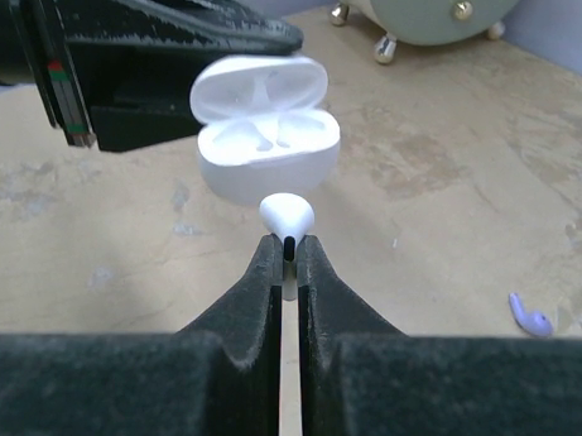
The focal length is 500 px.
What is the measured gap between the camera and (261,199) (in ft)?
0.553

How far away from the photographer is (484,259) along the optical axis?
1.148 feet

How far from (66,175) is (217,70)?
340 mm

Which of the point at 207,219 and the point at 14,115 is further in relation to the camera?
the point at 14,115

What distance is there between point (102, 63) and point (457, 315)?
0.833ft

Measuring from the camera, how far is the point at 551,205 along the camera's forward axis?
386 mm

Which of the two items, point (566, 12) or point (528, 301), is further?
point (566, 12)

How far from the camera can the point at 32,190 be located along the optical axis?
434 mm

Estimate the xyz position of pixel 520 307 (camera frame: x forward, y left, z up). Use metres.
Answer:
(0.315, -0.146, -0.057)

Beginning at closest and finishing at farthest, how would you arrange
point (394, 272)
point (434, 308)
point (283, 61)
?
point (283, 61) < point (434, 308) < point (394, 272)

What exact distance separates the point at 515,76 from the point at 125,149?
0.479m

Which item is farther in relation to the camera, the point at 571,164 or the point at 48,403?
the point at 571,164

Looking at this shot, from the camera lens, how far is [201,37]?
0.161 meters

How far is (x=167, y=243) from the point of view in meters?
0.377

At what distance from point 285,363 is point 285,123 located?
0.086m

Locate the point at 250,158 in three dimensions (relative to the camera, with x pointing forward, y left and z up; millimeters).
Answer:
(158, 13, 19)

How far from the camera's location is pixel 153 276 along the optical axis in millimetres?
355

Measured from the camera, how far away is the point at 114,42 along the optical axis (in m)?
0.165

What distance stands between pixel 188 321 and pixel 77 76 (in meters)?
0.192

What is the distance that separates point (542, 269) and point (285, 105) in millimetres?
255

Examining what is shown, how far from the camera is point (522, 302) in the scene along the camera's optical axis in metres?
0.322

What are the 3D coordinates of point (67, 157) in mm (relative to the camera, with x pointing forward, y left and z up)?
(466, 211, 58)

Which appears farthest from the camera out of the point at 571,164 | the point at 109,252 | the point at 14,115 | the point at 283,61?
the point at 14,115
